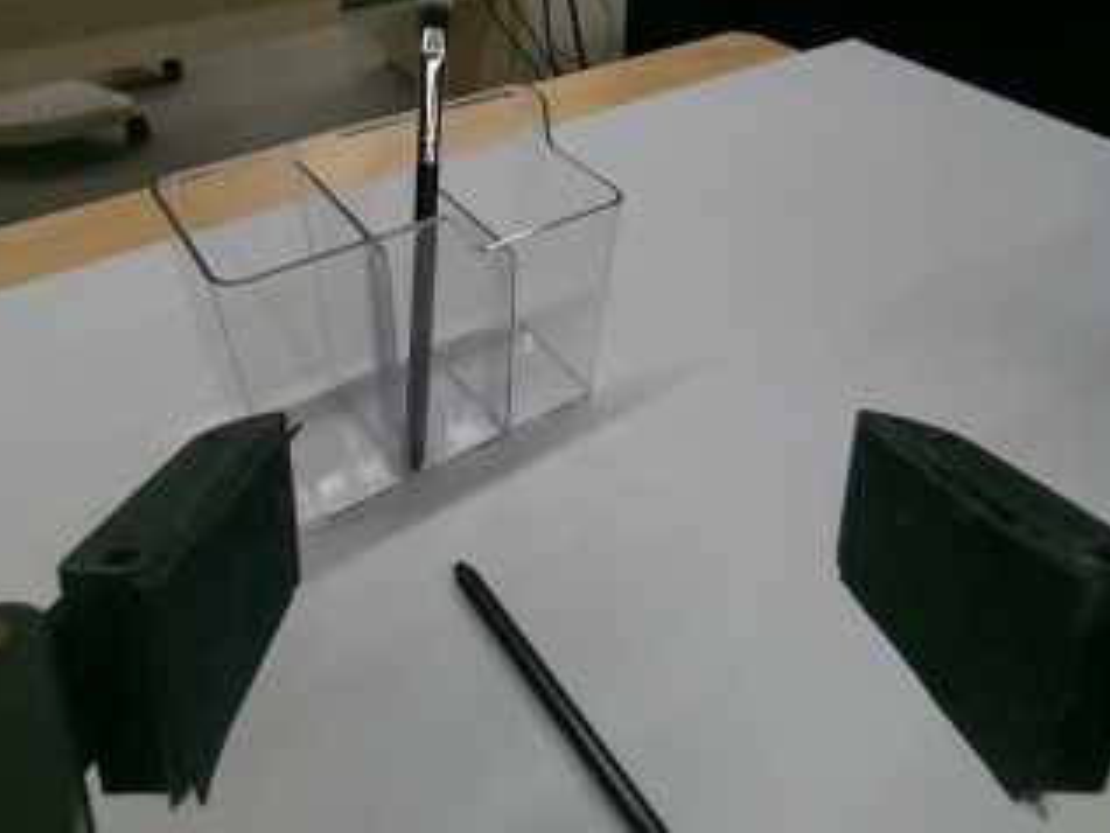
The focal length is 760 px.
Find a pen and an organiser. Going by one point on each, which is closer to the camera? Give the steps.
Pen: at (555, 701), depth ≈ 20.7 cm
Organiser: at (292, 215), depth ≈ 23.8 cm
Depths: 20.7 < 23.8
Closer: pen
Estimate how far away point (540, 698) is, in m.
0.209
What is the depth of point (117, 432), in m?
0.281
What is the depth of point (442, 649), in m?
0.223
